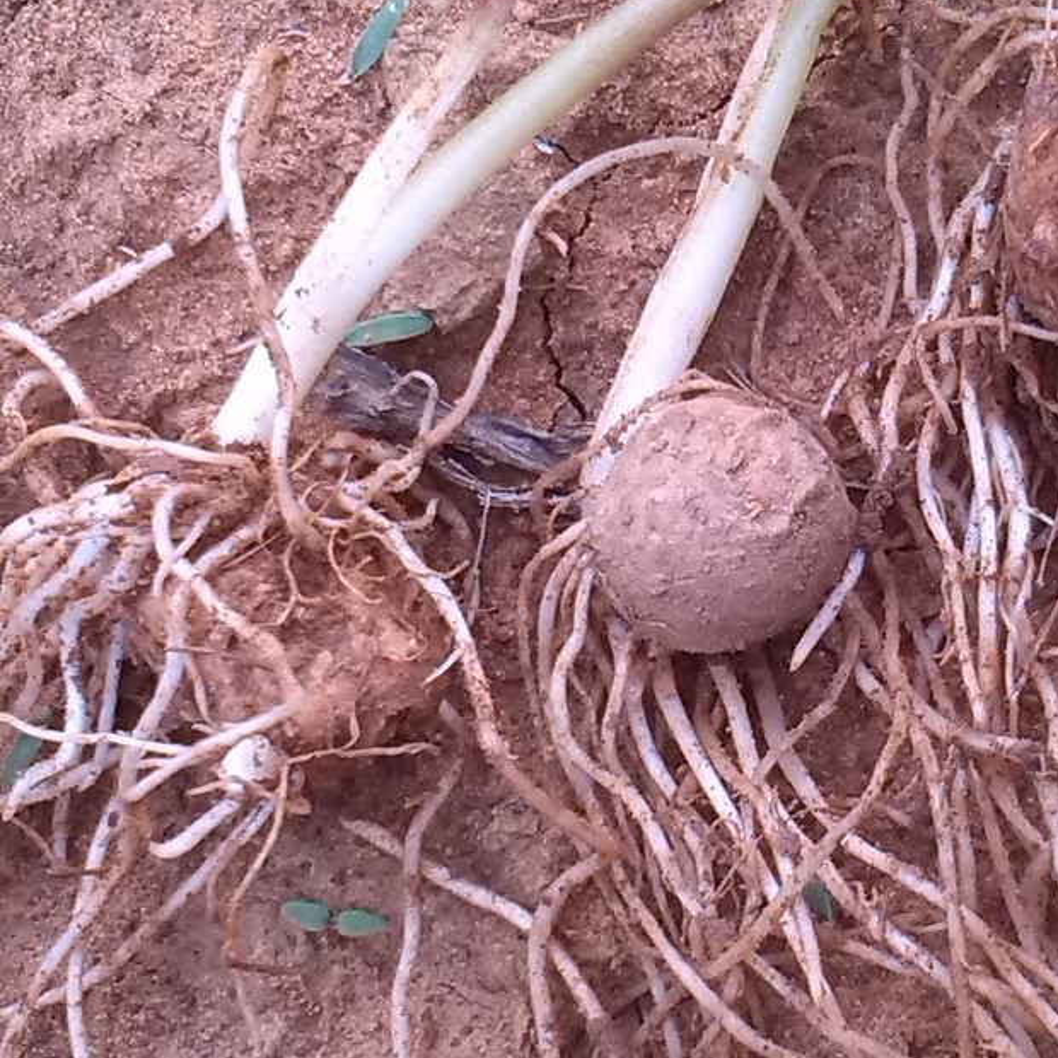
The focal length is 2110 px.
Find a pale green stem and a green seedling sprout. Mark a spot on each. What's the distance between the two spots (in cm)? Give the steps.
Pale green stem: pixel (756, 142), depth ≈ 33.5 cm
Green seedling sprout: pixel (335, 920), depth ≈ 34.1 cm
Offset in the image plane ≈ 14.2 cm
Depth offset = 34.1 - 33.5 = 0.6 cm
Distance = sqrt(offset in the image plane^2 + depth offset^2) = sqrt(14.2^2 + 0.6^2) = 14.2 cm
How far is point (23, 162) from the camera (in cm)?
35.5
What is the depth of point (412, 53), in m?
0.353
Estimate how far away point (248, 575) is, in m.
0.323
